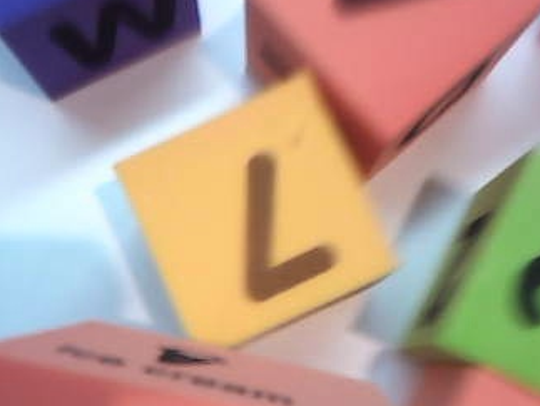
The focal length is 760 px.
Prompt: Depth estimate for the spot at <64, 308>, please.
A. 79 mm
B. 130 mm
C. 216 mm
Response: C.

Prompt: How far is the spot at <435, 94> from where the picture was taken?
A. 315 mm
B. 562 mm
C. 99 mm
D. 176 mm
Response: D.

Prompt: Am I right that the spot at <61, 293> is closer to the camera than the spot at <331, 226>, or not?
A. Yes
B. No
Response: B.

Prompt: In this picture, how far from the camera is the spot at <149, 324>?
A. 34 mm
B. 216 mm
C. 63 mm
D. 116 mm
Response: B.

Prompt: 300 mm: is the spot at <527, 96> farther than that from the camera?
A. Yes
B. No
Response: B.

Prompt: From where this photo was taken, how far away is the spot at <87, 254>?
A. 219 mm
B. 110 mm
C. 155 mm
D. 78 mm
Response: A.

